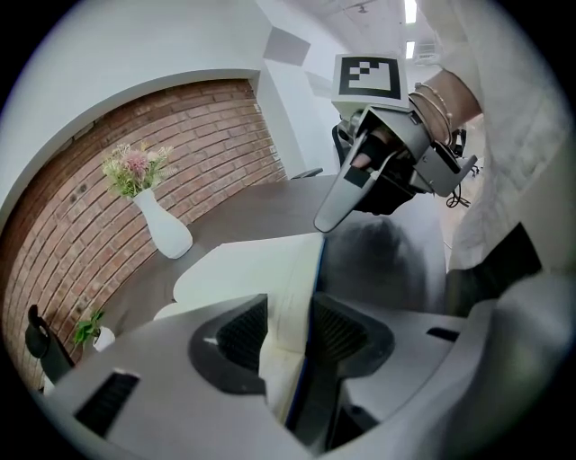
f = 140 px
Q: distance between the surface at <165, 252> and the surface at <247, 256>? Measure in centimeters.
About 30.9 centimeters
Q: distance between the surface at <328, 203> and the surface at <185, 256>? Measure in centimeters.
About 37.5 centimeters
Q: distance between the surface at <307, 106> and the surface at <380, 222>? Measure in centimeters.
About 101.7 centimeters
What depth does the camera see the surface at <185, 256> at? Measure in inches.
About 12.2 inches
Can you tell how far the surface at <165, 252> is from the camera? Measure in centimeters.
About 29.1 centimeters
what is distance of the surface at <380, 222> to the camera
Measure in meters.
About 0.180 meters
